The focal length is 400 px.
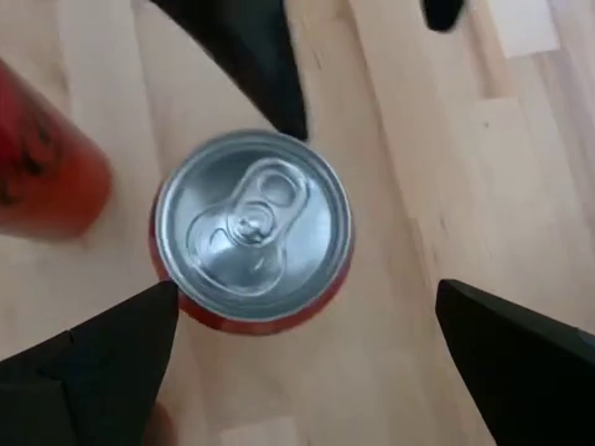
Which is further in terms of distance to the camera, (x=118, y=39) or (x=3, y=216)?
(x=118, y=39)

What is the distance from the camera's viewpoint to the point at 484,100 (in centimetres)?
26.5

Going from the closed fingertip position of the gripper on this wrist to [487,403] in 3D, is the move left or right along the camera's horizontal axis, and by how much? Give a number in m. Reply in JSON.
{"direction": "right", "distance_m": 0.037}

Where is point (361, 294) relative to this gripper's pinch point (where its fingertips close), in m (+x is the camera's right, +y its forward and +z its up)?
(0.033, 0.125, -0.022)

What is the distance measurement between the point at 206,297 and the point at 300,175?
0.139 ft

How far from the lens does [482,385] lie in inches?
3.53

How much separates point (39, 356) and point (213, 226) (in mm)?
55

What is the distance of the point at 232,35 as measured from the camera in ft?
0.30

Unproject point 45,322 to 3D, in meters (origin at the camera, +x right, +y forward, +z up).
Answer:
(-0.138, 0.210, -0.055)

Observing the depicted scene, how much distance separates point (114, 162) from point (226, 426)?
16.2cm

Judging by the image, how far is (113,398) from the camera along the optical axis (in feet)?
0.23

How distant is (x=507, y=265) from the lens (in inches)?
9.78

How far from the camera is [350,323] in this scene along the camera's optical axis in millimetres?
231

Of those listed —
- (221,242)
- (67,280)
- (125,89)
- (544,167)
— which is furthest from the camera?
(544,167)

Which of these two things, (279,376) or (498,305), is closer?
(498,305)

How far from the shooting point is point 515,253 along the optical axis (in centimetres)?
25.0

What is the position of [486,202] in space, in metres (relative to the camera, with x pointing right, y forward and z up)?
(0.116, 0.254, 0.012)

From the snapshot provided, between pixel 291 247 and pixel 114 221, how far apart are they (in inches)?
6.01

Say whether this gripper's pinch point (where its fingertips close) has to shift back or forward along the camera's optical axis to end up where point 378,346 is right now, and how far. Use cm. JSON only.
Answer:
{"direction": "forward", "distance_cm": 12.2}

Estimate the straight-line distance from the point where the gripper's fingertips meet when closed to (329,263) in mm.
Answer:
10

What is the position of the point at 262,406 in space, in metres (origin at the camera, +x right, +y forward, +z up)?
(-0.019, 0.218, -0.101)

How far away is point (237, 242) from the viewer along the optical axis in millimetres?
109

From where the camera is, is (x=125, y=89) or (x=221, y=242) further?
(x=125, y=89)

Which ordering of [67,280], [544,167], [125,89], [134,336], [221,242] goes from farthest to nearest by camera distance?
[544,167] > [125,89] > [67,280] > [221,242] > [134,336]

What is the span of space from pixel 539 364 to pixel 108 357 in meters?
0.08

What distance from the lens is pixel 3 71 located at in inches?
4.85

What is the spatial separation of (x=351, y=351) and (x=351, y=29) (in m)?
0.20
